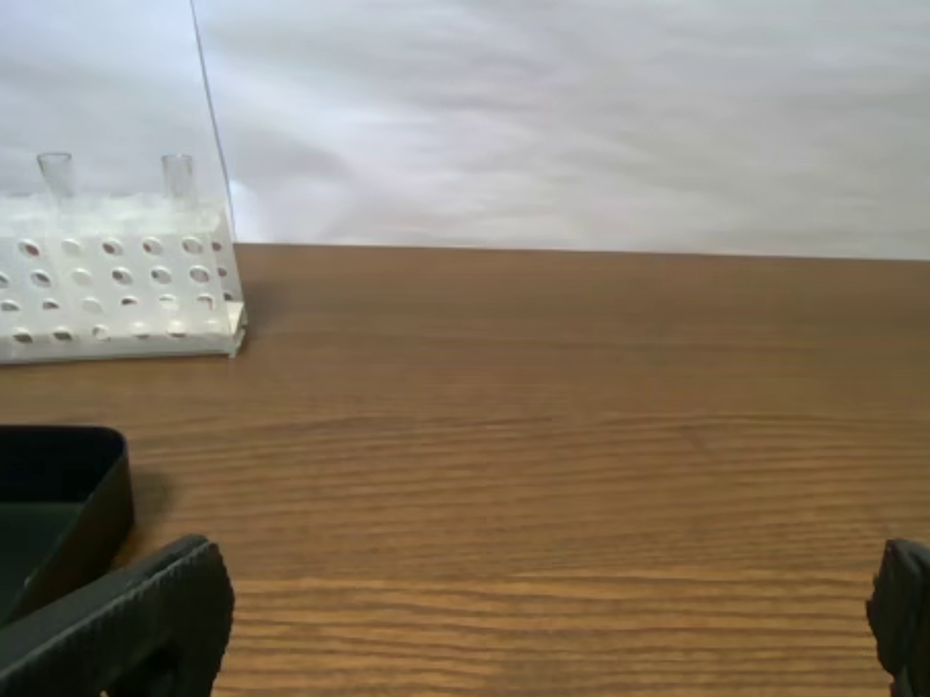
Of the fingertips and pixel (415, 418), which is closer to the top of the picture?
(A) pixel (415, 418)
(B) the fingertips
(A)
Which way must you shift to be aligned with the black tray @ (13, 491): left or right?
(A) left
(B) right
(A)
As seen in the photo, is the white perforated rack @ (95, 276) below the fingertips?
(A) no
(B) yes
(A)
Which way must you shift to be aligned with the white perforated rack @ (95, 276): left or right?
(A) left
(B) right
(A)
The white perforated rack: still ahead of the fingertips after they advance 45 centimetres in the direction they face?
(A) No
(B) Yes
(A)
